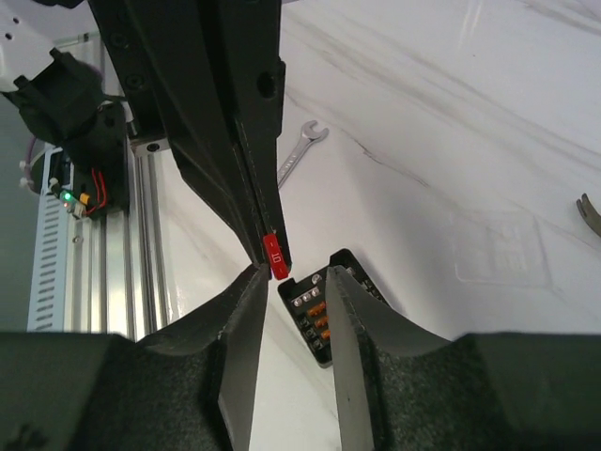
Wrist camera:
depth reading for the point at [25, 67]	36.4 cm
the point at [392, 77] depth (from camera)	54.7 cm
the point at [569, 22] vs the point at [240, 201] closest	The point at [240, 201]
z offset the point at [465, 23] from the point at [301, 326]	24.5 cm
the point at [25, 67]–the point at [240, 201] distance	36.1 cm
